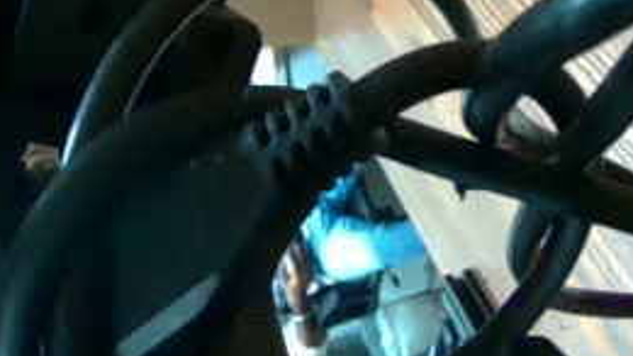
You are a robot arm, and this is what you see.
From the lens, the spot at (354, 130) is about 9cm away.
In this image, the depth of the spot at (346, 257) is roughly 236cm.
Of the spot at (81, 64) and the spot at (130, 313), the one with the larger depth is the spot at (81, 64).
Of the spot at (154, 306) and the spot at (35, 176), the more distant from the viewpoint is the spot at (35, 176).
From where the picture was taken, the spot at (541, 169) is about 9cm away.
